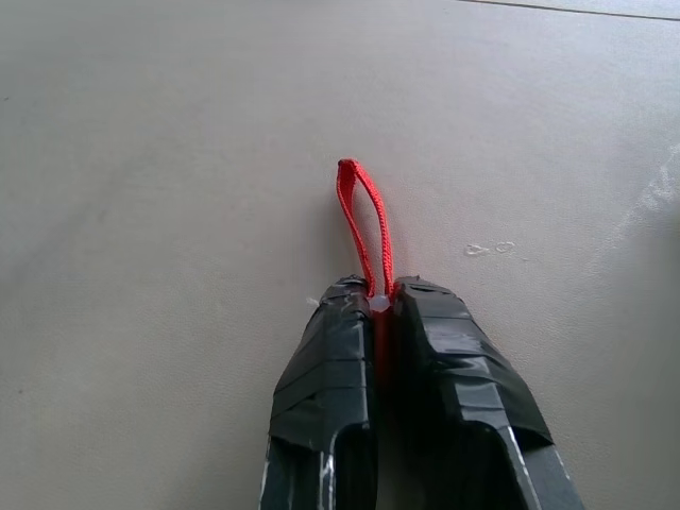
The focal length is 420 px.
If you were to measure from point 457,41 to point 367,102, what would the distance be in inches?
2.39

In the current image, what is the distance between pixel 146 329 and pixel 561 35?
204mm

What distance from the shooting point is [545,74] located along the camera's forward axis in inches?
6.58

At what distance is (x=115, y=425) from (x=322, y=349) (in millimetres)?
57

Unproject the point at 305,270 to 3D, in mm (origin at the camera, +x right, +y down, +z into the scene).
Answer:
(-8, 4, 115)

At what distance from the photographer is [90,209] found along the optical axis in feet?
0.448

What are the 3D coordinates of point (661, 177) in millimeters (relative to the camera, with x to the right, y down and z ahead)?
(102, -24, 129)

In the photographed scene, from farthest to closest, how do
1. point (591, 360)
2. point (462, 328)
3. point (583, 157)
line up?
point (583, 157), point (591, 360), point (462, 328)

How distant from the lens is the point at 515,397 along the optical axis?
6.1cm

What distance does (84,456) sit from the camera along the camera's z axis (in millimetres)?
88

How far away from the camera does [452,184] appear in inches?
5.15

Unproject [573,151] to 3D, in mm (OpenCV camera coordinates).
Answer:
(80, -35, 139)

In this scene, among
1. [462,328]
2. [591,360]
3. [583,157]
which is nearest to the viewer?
[462,328]

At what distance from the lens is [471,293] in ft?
0.348

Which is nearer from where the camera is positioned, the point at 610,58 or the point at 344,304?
the point at 344,304

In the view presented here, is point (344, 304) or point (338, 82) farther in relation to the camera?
point (338, 82)

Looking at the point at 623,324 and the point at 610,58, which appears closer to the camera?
the point at 623,324

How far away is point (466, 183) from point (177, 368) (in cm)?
9.8

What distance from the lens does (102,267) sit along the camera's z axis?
12.2 cm

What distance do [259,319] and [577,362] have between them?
0.245 feet

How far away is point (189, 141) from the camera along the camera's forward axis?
0.504 ft

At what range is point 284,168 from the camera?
14.1 centimetres

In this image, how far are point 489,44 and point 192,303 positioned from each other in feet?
0.544
